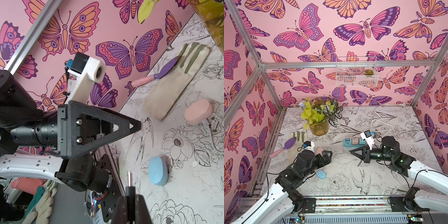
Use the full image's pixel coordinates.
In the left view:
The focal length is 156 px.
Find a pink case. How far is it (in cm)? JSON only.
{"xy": [198, 111], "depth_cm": 34.1}
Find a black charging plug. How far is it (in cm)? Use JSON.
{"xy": [129, 188], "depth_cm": 9.4}
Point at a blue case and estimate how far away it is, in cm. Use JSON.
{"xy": [160, 170], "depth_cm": 34.0}
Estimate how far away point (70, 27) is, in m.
0.566
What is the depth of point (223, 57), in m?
0.399
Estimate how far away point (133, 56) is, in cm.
68.2
